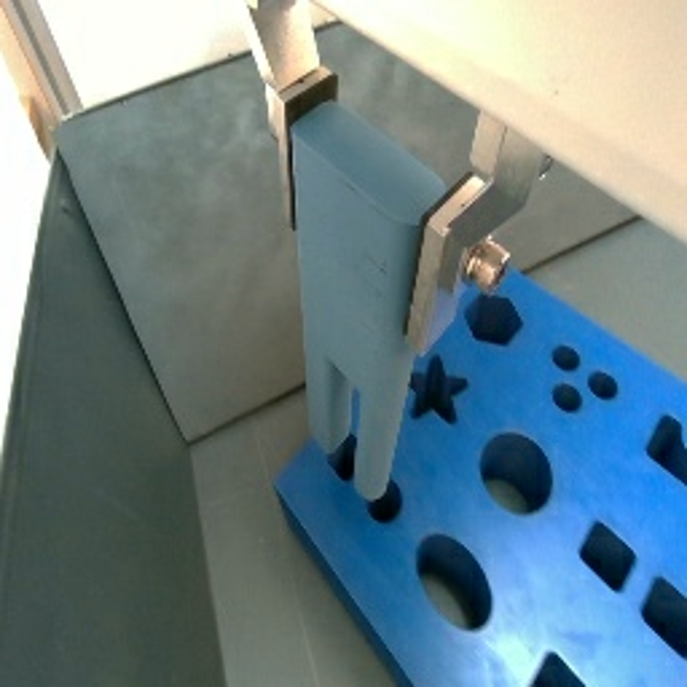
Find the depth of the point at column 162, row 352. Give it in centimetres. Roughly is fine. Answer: 34 centimetres.
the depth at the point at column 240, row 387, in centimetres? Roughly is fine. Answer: 35 centimetres.
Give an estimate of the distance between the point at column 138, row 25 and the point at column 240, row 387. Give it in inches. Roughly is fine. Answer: 24 inches.
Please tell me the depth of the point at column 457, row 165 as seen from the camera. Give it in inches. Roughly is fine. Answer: 15 inches.
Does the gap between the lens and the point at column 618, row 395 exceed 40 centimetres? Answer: No.
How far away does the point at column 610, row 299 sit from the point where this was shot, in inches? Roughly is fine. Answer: 15 inches.
